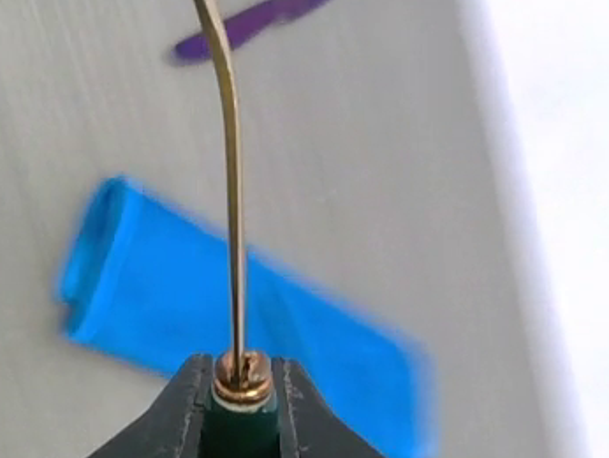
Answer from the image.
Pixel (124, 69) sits 362 mm from the camera.
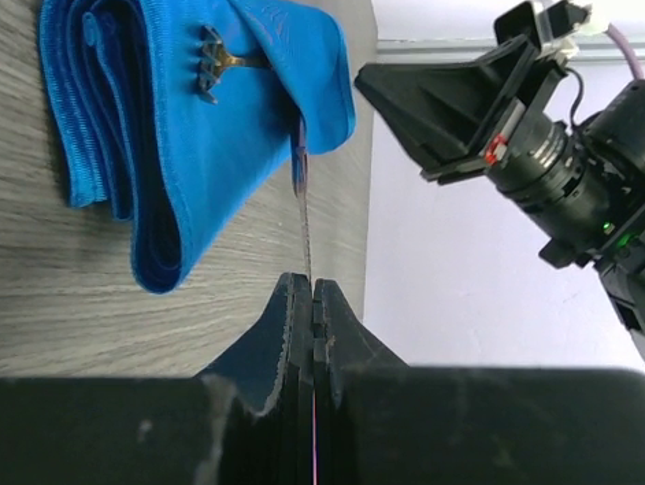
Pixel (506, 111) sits 321 mm from the camera.
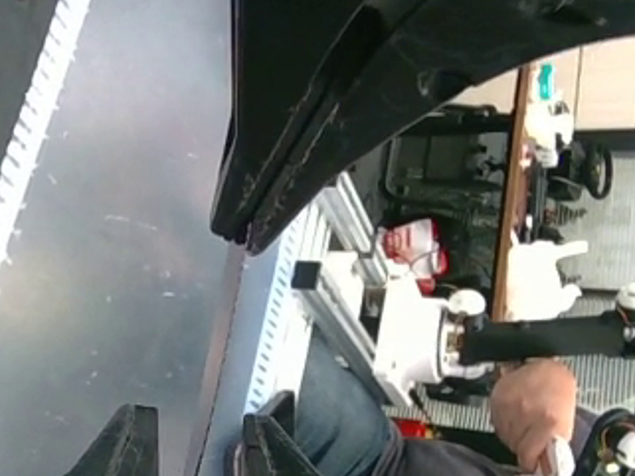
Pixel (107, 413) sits 474 mm from the camera.
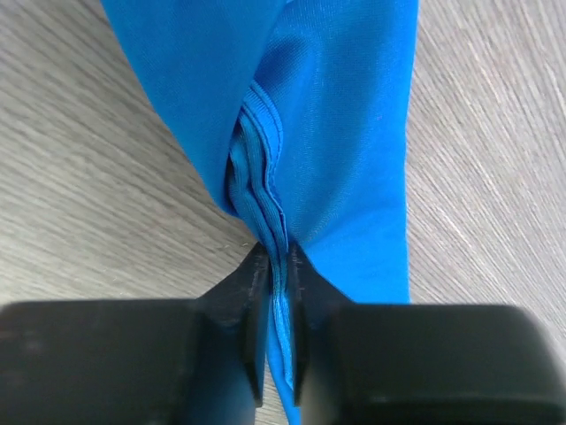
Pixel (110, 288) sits 135 mm from the camera.
